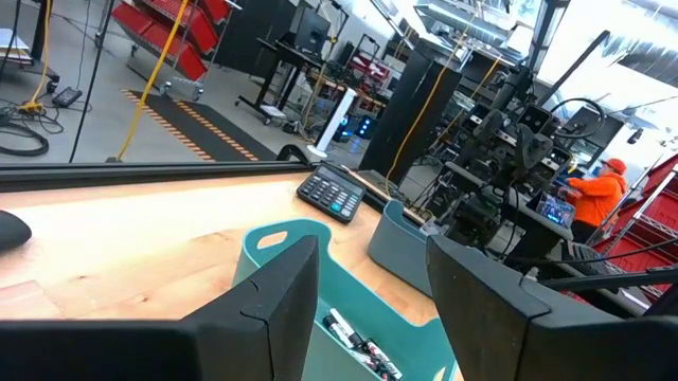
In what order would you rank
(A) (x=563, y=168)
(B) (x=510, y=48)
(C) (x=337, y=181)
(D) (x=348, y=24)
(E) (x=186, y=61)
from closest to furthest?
1. (A) (x=563, y=168)
2. (C) (x=337, y=181)
3. (E) (x=186, y=61)
4. (B) (x=510, y=48)
5. (D) (x=348, y=24)

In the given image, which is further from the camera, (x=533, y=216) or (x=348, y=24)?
(x=348, y=24)

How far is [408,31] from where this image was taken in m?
5.224

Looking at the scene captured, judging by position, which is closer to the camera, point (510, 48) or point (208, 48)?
point (208, 48)

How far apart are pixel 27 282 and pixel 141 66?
166.64 inches

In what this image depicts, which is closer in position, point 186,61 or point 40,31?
point 40,31

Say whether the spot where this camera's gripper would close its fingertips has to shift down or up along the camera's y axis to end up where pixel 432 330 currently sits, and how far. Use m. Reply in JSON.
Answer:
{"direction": "down", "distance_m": 0.120}

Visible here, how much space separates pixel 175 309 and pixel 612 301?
3.619ft

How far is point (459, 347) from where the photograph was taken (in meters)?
0.083

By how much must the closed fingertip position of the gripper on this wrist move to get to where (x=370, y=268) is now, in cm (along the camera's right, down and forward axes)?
(3.5, 9.8, 43.2)

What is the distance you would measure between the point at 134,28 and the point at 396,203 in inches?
161.03

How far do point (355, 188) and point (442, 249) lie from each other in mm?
654

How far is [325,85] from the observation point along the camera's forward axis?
5.050 metres

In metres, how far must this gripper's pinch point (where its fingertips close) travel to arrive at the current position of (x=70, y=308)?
0.259

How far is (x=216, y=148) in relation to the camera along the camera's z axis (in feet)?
9.546

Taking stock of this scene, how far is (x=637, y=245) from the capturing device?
205.5 centimetres

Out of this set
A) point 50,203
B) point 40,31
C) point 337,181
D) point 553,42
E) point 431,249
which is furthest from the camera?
point 553,42

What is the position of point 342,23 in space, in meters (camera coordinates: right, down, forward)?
(0.015, -2.516, 5.053)

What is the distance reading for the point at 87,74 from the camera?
2.928 m

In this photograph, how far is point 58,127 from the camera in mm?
2032

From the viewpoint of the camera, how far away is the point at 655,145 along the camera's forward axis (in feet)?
13.547

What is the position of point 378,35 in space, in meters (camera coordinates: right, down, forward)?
(0.567, -2.428, 5.238)

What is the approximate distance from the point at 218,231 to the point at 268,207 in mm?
129

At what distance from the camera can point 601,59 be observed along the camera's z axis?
3828mm

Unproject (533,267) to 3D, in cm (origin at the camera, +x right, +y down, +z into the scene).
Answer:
(60.7, 23.3, 107.9)

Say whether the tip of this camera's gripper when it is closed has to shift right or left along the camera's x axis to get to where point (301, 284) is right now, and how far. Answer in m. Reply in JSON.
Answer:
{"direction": "left", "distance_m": 0.020}

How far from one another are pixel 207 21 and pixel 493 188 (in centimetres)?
363.8
